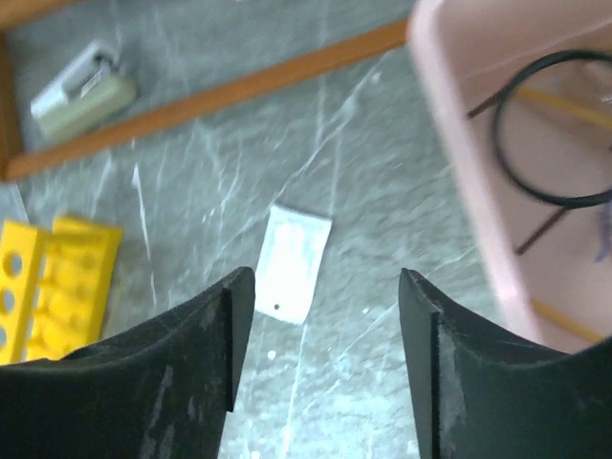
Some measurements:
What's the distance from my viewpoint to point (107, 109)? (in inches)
16.6 in
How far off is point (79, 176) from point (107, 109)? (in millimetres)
91 mm
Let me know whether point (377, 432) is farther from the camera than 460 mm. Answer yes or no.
No
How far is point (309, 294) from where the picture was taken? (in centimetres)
37.2 cm
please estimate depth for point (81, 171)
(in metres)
0.468 m
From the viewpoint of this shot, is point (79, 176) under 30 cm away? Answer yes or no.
No
